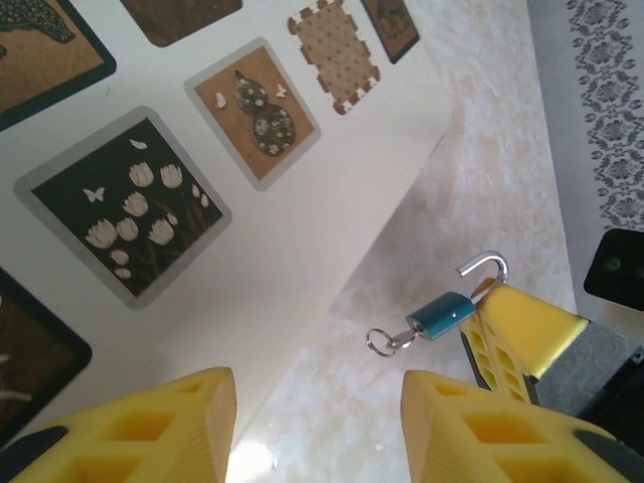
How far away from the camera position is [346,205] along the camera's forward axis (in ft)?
0.498

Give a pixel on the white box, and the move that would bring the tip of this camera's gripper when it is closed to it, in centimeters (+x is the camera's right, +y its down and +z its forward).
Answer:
[302,231], offset (-0.5, -3.9, 4.2)

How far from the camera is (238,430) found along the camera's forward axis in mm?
113

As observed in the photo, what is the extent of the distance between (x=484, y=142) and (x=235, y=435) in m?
0.427

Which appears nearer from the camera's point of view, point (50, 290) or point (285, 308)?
point (50, 290)

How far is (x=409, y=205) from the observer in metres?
0.328

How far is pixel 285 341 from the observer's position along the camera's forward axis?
0.127 meters

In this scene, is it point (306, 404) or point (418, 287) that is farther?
point (418, 287)

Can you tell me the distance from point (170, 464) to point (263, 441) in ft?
0.569

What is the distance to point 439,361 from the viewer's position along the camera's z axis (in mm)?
334

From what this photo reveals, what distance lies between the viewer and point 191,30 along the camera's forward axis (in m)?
0.114

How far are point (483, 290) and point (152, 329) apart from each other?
140 mm

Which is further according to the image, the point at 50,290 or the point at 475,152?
the point at 475,152

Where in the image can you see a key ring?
(382, 342)

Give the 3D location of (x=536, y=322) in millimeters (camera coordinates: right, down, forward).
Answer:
(94, 33, 166)

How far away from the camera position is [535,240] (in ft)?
1.697

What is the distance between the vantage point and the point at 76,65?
0.304 feet

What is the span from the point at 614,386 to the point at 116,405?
8.22 inches

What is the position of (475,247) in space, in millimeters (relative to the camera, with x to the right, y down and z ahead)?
(162, 2, 400)
